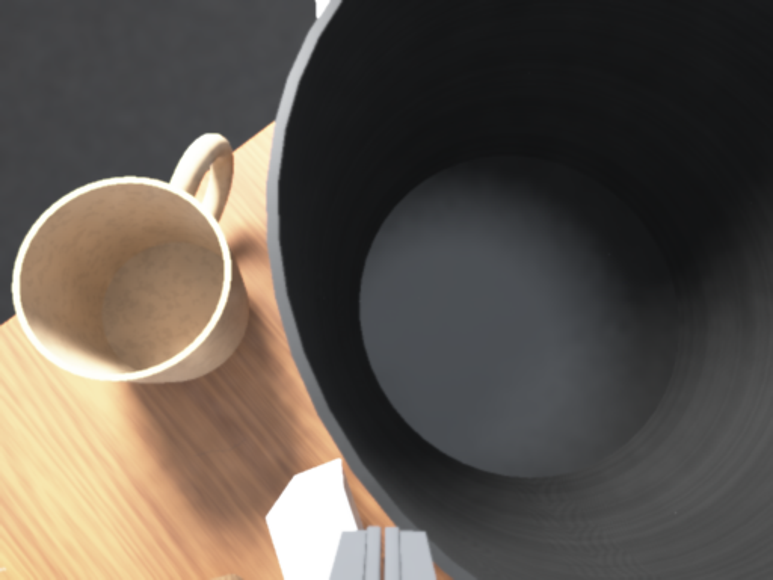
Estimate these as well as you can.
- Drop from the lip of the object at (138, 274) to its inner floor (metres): 0.061
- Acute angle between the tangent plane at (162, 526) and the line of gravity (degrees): 90
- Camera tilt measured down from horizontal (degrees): 76
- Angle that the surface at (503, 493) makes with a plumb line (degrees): 21
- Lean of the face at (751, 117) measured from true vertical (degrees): 9
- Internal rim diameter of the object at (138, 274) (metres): 0.068
